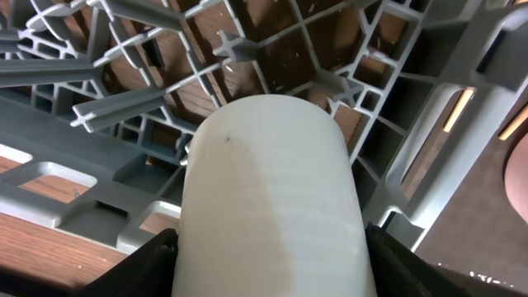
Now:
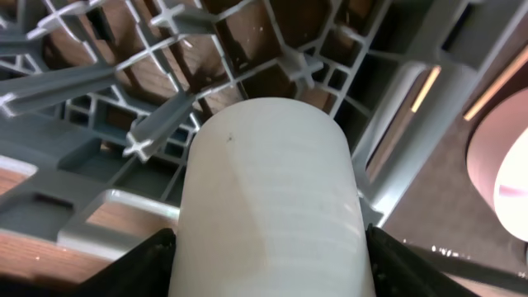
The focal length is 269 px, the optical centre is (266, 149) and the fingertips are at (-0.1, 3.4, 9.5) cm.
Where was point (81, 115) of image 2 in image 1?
[131, 133]
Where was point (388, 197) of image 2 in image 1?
[427, 214]
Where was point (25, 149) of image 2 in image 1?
[87, 163]
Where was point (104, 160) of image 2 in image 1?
[148, 175]
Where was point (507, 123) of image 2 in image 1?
out of view
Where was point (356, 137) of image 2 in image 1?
[392, 155]
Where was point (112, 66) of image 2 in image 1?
[162, 89]
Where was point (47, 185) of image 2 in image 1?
[106, 194]
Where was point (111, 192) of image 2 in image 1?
[159, 203]
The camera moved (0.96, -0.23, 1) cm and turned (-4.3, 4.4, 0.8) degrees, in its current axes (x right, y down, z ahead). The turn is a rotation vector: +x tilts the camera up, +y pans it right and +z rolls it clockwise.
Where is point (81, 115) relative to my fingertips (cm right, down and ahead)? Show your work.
Match in image 1: (131, 133)
Lens distortion: small
Corrected for the turn = (131, 133) rotated by (4.3, -4.4, -0.8) degrees = (103, 114)
Disparity in x = 103 - 81 = 22 px
Pixels from centre = 103 - 266 = -163 px
Depth = (focal length · move right - pixels from centre · move ahead) / disparity = (269 · 0.96 - (-163) · 1) / 22 = (258.24 - (-163)) / 22 = 421.24 / 22 = 19.1 cm
Right of the camera ≈ -13.3 cm
Down from the camera ≈ -2.4 cm
Offset = (right, down, depth) - fingertips = (-13.3, -2.4, 19.1) - (-0.1, 3.4, 9.5) = (-13.2, -5.8, 9.6) cm
Between the fingers? no
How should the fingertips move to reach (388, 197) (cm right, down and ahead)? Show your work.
Match in image 1: (427, 214)
Lens distortion: small
Corrected for the turn = (427, 214) rotated by (4.3, -4.4, -0.8) degrees = (399, 189)
Disparity in x = 399 - 388 = 11 px
Pixels from centre = 399 - 266 = 133 px
Depth = (focal length · move right - pixels from centre · move ahead) / disparity = (269 · 0.96 - 133 · 1) / 11 = (258.24 - 133) / 11 = 125.24 / 11 = 11.4 cm
Right of the camera = (x - centre x) · depth / focal length = (388 - 266) · 11.4 / 269 = 5.2 cm
Down from the camera = (y - centre y) · depth / focal length = (197 - 149) · 11.4 / 269 = 2.0 cm
Offset = (right, down, depth) - fingertips = (5.2, 2.0, 11.4) - (-0.1, 3.4, 9.5) = (5.3, -1.4, 1.9) cm
Between the fingers? no
